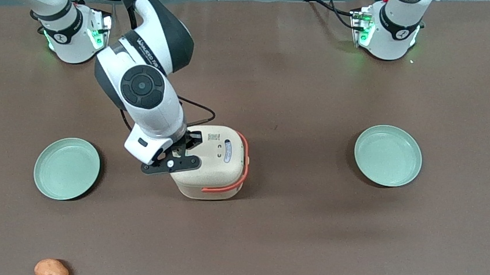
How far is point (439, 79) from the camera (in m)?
1.25
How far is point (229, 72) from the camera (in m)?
1.25
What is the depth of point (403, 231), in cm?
107.3
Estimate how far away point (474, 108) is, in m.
1.21
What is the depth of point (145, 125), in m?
0.64
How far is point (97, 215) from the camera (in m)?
1.11
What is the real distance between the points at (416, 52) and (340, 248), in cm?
72.9
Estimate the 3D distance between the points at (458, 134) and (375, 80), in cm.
30.4
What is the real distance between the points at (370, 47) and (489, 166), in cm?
51.8
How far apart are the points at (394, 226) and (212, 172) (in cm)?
54.4
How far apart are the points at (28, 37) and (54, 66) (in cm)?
17.4
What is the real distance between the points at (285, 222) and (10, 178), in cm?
83.0
